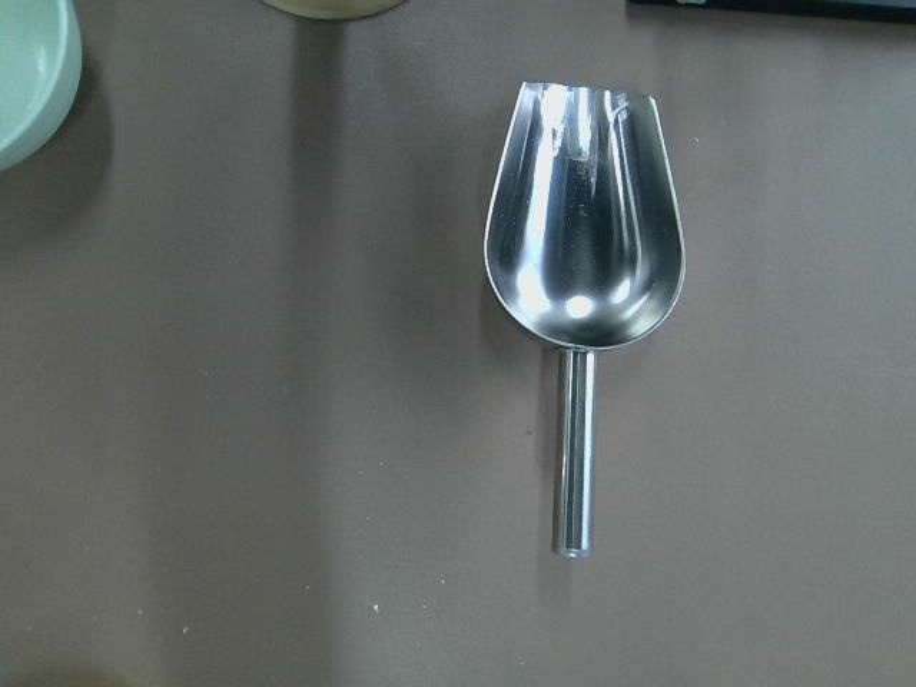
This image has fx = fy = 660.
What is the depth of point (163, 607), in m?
0.34
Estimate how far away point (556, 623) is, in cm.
35.0
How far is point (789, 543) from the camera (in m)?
0.36
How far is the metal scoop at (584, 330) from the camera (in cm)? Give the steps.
Physical size ≈ 23.2 cm
Edge pixels: (584, 88), (584, 556)
Size in the image = 556 - 88 = 468 px
Depth = focal length * physical size / size in the image = 660 * 23.2 / 468 = 32.7 cm
